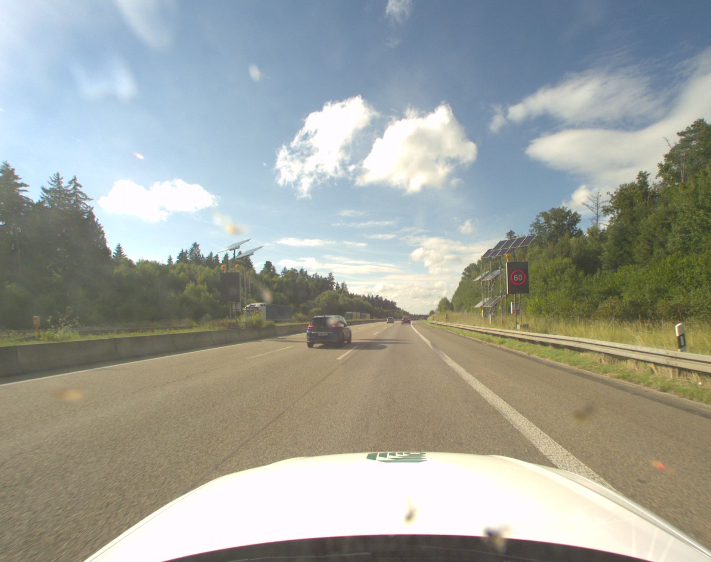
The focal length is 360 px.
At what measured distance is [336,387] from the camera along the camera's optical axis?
7842 mm

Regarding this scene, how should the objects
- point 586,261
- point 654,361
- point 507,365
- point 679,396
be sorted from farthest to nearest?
point 586,261, point 507,365, point 654,361, point 679,396

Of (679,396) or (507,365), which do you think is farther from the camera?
(507,365)

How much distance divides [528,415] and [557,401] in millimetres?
1253

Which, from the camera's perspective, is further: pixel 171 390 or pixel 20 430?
pixel 171 390

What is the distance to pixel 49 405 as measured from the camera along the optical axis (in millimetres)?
6877

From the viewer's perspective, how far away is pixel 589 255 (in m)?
56.6

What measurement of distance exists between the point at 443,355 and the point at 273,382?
7268 mm

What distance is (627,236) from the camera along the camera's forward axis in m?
46.4

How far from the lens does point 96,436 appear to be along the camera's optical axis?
498 centimetres

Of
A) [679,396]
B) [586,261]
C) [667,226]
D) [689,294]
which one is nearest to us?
[679,396]

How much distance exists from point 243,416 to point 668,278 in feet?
111

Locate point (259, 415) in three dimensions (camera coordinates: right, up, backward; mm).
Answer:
(-1463, -2089, -5682)

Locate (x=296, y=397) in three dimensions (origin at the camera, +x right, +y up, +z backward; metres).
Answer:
(-1.10, -2.24, -6.97)

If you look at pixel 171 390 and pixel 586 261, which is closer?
pixel 171 390

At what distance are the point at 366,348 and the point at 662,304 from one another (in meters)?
19.9

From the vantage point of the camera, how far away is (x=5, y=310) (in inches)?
1725

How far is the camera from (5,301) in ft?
145

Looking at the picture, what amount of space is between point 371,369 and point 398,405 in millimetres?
4390

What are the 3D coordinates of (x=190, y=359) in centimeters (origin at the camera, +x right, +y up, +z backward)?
(-611, -298, -1416)

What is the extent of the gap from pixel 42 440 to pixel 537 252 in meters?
82.7

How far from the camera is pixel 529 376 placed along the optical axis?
8.38m

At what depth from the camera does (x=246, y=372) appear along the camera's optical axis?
34.1 ft
